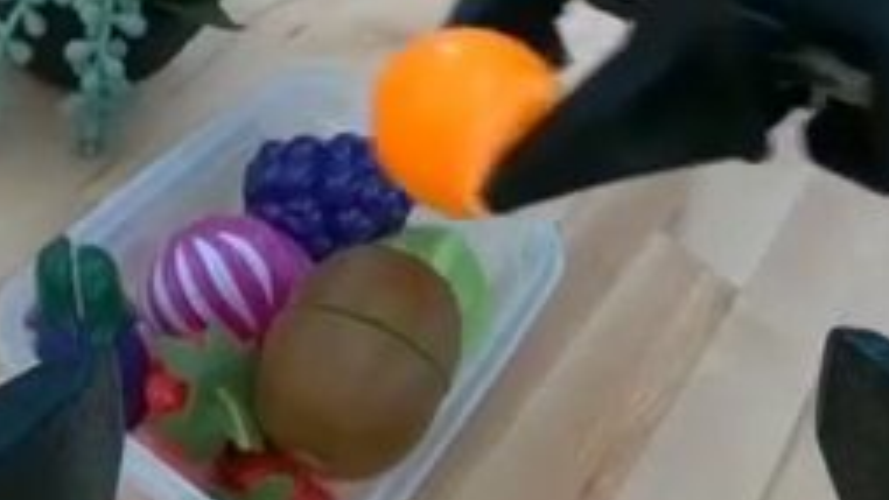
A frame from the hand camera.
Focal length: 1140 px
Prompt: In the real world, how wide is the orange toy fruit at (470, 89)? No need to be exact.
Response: 41 mm

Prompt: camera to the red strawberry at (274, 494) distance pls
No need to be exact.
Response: 305 mm

